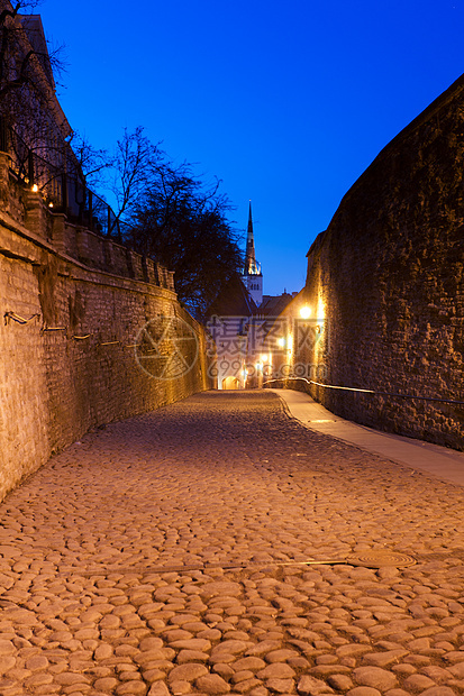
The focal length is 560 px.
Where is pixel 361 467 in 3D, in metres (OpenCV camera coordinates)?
(1.98, 1.83, 8.65)

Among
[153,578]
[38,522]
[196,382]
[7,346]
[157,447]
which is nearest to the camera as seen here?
[153,578]

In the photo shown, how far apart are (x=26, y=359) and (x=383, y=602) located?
6.02 metres

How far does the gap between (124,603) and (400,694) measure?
1950 mm

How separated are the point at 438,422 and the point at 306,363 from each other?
54.2 ft

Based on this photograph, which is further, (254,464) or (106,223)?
(106,223)

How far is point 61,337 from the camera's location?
10547 mm

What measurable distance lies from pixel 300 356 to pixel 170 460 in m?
19.8

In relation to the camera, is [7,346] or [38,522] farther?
[7,346]

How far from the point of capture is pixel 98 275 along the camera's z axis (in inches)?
553

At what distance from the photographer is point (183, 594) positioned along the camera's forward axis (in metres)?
4.05

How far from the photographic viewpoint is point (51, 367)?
963 cm

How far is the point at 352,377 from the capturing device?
1554 centimetres

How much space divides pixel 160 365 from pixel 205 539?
16.4m

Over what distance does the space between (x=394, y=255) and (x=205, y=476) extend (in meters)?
6.83

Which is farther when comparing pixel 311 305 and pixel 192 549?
pixel 311 305

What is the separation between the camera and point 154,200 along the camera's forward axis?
33.5m

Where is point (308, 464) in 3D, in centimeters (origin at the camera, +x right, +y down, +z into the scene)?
(122, 185, 899)

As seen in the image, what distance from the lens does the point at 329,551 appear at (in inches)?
193

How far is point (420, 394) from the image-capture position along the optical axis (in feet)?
36.1

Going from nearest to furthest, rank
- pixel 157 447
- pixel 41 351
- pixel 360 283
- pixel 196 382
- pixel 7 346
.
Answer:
pixel 7 346
pixel 41 351
pixel 157 447
pixel 360 283
pixel 196 382

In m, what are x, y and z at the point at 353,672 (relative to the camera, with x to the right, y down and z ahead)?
(0.63, 1.70, 2.95)

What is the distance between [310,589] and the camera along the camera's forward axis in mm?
4086
